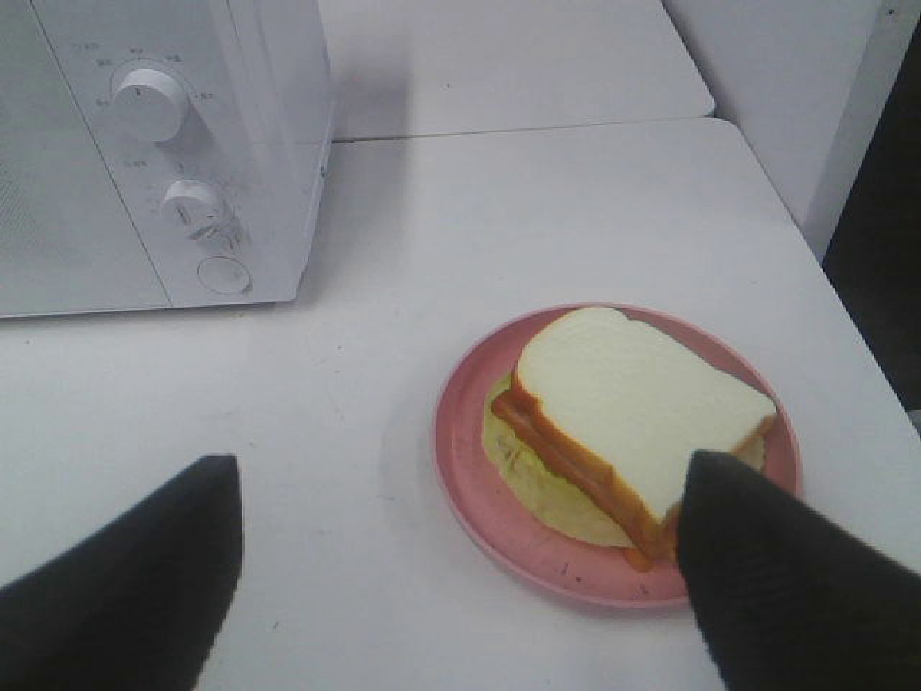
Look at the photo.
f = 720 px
**Question:** If a hook dragged the sandwich seen at (633,415) horizontally until it reached the nearer side edge of the picture, would it move right or left?
**Answer:** right

**Question:** Would the sandwich seen at (633,415) survive a crop that discards the left half of the image?
**Answer:** yes

